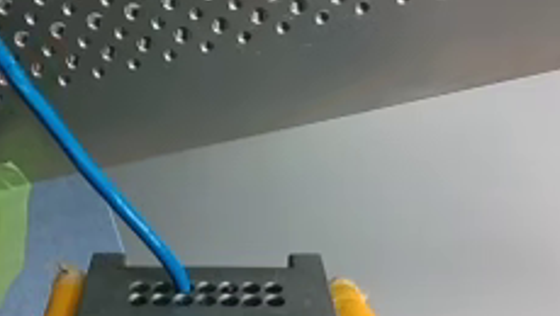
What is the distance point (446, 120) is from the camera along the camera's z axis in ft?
1.666

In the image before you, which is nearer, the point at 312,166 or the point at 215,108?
the point at 215,108

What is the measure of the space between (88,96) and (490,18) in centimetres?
21.3

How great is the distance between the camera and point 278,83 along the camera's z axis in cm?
40.3

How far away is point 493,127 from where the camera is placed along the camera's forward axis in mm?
515

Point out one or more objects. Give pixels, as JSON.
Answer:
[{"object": "cable", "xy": [32, 100]}]

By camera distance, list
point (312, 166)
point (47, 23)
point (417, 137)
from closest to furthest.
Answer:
point (47, 23) < point (417, 137) < point (312, 166)

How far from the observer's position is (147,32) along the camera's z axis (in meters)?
0.373

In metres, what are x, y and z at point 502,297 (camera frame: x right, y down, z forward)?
(0.191, 0.121, 0.656)

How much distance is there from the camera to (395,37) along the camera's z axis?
15.34 inches

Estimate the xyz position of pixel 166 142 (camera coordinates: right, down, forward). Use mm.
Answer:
(-66, -9, 425)

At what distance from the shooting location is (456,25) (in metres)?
0.389

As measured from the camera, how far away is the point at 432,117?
1.663 feet

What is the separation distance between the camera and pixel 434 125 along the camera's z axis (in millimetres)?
511

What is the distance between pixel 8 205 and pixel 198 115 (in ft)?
0.452

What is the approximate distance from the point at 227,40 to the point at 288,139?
168 millimetres

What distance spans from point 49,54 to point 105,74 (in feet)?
0.101

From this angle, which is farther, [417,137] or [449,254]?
[449,254]
